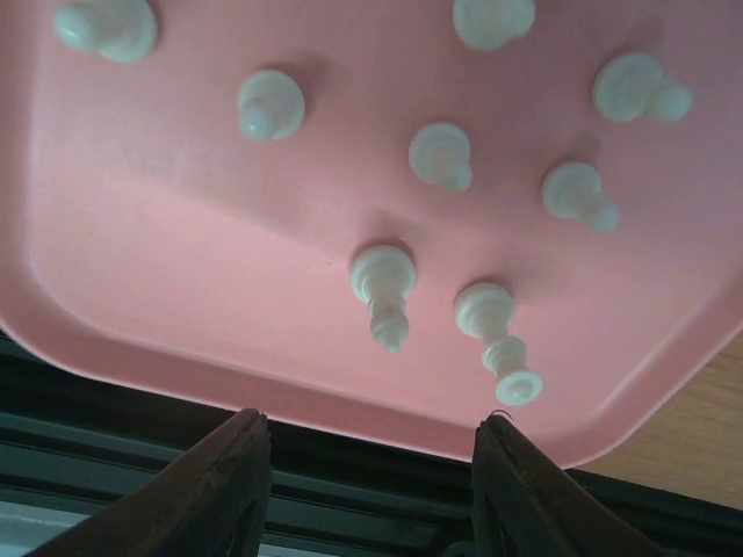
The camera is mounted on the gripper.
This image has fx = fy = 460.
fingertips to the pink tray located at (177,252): left: 59mm, up: 21mm, forward: 50mm
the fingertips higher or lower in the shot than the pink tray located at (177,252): lower
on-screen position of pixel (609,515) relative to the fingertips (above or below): below
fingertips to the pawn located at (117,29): left: 55mm, up: 78mm, forward: 36mm
